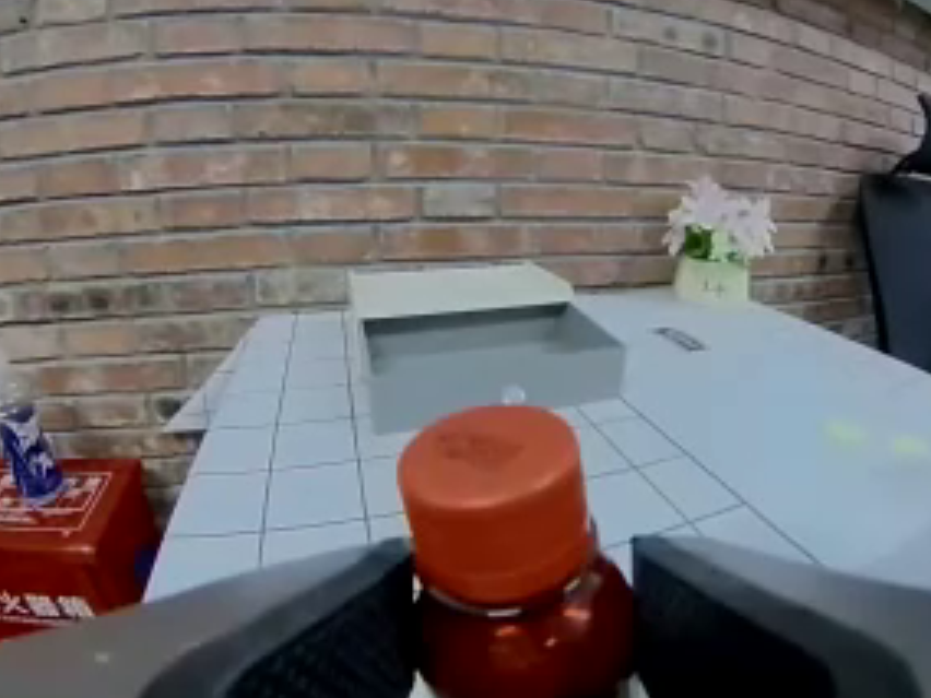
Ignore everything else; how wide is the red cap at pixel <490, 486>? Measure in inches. About 1.3 inches
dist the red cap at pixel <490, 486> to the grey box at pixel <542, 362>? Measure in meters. About 0.349 meters
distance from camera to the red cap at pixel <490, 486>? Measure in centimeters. About 8.4 centimeters
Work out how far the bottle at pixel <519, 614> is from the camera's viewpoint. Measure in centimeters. About 8.7 centimeters
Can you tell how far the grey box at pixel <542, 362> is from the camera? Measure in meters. About 0.431 meters
